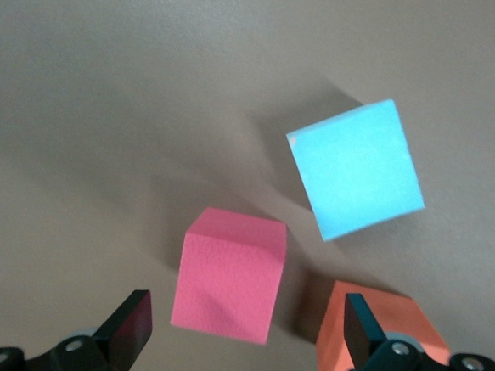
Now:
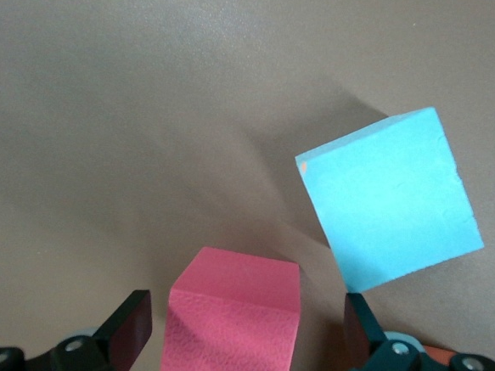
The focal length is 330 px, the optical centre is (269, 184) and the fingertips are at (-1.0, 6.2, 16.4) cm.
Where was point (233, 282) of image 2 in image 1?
[233, 230]
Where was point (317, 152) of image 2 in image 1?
[304, 130]
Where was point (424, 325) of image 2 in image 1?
[385, 276]
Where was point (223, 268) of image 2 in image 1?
[225, 223]
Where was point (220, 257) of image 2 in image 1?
[222, 215]
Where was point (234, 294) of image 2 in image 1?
[235, 237]
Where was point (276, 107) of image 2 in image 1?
[272, 92]
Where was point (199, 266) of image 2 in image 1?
[206, 220]
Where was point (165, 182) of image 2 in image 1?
[176, 152]
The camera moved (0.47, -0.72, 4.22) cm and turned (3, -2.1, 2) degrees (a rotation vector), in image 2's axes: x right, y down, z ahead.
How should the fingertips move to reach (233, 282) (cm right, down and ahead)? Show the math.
In image 1: (233, 230)
Lens distortion: small
Without the rotation = (233, 230) rotated by (-3, 2.1, -2) degrees = (247, 249)
Shift in y = 249 - 282 = -33 px
Pixels from centre = 249 - 184 = 65 px
Depth = (focal length · move down - pixels from centre · move ahead) / shift = (330 · (-0.72) - 65 · 4.22) / (-33) = (-237.6 - 274.3) / (-33) = -511.9 / (-33) = 15.5 cm
Right of the camera = (x - centre x) · depth / focal length = (233 - 269) · 15.5 / 330 = -1.7 cm
Down from the camera = (y - centre y) · depth / focal length = (282 - 184) · 15.5 / 330 = 4.6 cm
From the fingertips = (right, down, depth) - fingertips = (-1.7, 4.6, 15.5) - (-1.0, 6.2, 16.4) = (-0.7, -1.6, -0.9) cm
If I closed now, would that point be between the fingertips? maybe
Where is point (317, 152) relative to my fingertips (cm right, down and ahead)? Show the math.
In image 1: (304, 130)
Lens distortion: small
Without the rotation = (304, 130) rotated by (-3, 2.1, -2) degrees = (314, 146)
Shift in y = 146 - 152 = -6 px, too small to triangulate
Depth by eye ≈ 15.2 cm
Right of the camera = (x - centre x) · depth / focal length = (317 - 269) · 15.2 / 330 = 2.2 cm
Down from the camera = (y - centre y) · depth / focal length = (152 - 184) · 15.2 / 330 = -1.5 cm
From the fingertips = (right, down, depth) - fingertips = (2.2, -1.5, 15.2) - (-1.0, 6.2, 16.4) = (3.2, -7.7, -1.2) cm
If I closed now, would that point be between the fingertips? no
